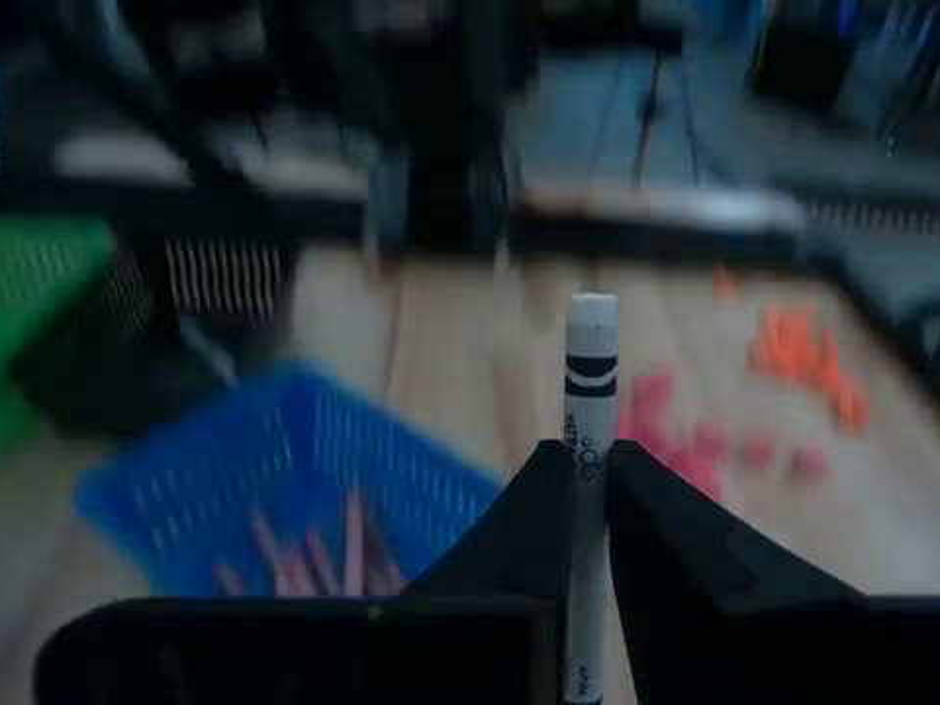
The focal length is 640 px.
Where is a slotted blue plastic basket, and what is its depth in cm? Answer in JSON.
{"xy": [286, 441], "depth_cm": 32.7}
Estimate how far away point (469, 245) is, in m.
0.532
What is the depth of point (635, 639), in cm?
8.6
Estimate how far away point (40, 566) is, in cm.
27.6
